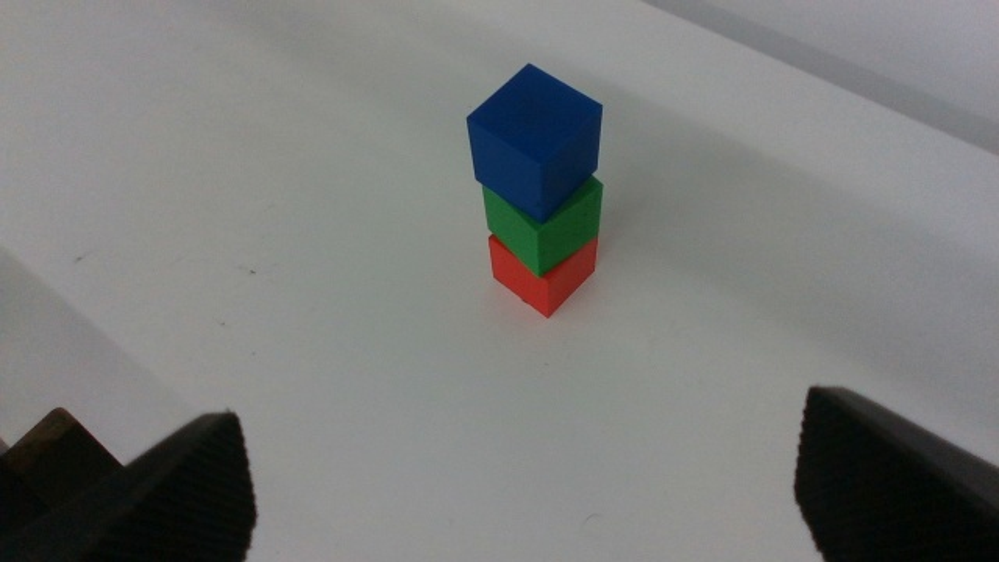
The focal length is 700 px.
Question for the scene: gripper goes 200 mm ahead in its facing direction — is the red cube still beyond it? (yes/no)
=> Yes
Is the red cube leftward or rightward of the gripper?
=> Right
